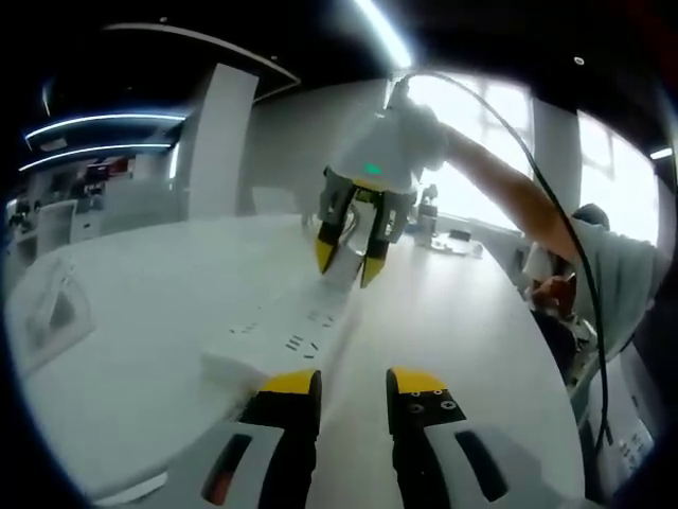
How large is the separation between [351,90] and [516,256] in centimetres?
258.2

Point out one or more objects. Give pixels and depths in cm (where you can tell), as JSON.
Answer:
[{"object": "grey shirt", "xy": [616, 276]}, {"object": "black cable", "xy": [589, 274]}, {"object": "long white power strip", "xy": [284, 331], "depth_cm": 16.3}, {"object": "white desk", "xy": [138, 350]}]

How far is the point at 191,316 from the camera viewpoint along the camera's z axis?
7.76 inches

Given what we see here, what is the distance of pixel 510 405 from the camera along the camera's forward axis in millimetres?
130

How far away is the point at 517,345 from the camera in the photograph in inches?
8.89

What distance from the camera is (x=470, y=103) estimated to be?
1541 mm

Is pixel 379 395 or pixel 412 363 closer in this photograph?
pixel 379 395

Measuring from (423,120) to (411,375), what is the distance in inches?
5.88

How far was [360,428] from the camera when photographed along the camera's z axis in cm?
11.9

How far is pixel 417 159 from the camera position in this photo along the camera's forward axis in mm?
133

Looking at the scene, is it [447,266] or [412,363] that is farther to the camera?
[447,266]

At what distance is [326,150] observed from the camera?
7.956 feet

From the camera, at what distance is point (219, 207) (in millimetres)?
2298

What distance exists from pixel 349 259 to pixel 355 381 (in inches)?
5.17

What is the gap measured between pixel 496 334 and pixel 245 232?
68.7 centimetres

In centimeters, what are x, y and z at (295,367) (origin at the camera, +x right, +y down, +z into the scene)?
(-3.4, 6.5, 13.1)

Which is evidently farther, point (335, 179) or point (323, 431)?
point (335, 179)

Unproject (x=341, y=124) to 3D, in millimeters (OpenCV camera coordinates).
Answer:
(-73, -1690, 2265)
